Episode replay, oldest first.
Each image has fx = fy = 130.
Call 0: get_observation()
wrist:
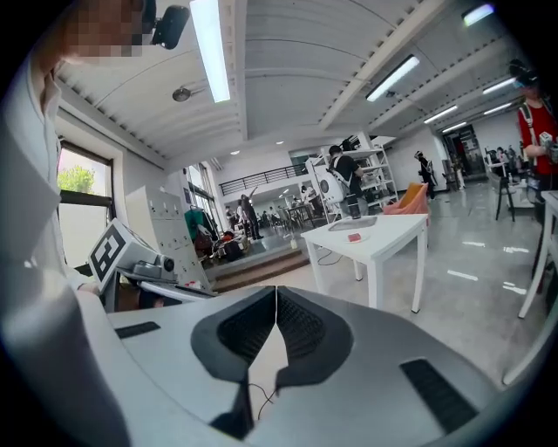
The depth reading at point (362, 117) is 2.68 metres.
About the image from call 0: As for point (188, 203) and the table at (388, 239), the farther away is point (188, 203).
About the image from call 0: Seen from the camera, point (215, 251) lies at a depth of 3.08 metres.
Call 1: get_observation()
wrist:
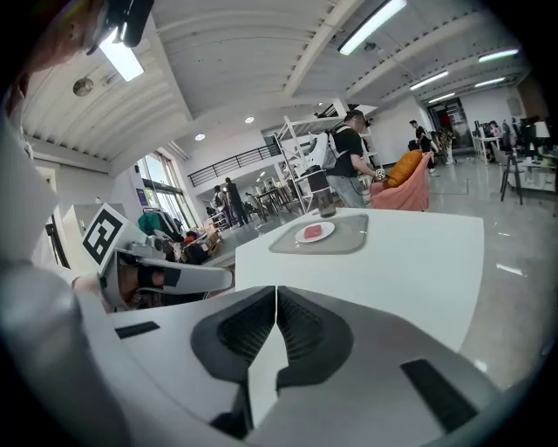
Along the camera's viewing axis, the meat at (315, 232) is 0.47 metres out.
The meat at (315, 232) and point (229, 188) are 3.74 metres apart.
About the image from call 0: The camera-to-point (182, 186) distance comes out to 3.08 metres.
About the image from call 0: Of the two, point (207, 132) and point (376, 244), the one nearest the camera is point (376, 244).
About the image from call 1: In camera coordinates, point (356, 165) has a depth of 1.19 metres.
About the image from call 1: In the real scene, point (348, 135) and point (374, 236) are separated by 1.33 metres, point to point.
